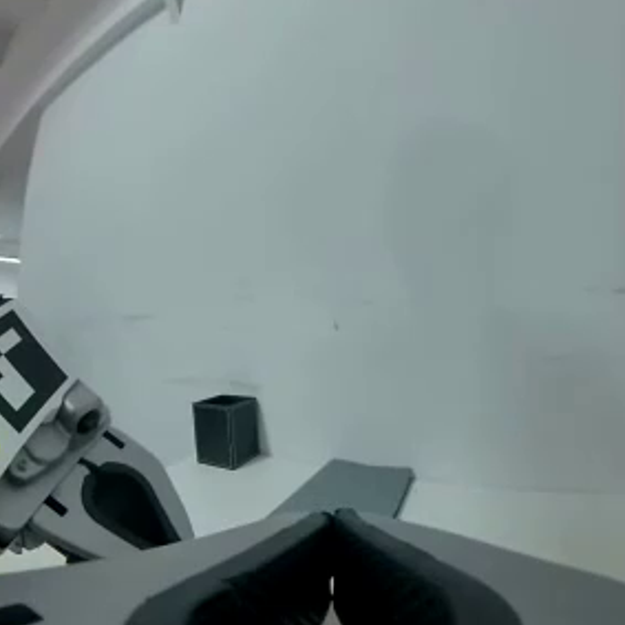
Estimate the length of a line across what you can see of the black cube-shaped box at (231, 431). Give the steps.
Physical size: about 13.1 cm
Opposite edges: (196, 435), (262, 428)
Size in pixels = sqrt((262 - 196)^2 + (435 - 428)^2) = 66 px
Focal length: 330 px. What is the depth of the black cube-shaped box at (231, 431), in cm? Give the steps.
Depth = focal length * physical size / size in pixels = 330 * 13.1 / 66 = 65.5 cm
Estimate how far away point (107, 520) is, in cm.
16.6
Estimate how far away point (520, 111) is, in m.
0.45
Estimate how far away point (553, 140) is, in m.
0.43
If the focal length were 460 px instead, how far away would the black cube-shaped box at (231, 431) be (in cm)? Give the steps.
Depth = focal length * physical size / size in pixels = 460 * 13.1 / 66 = 91.3 cm
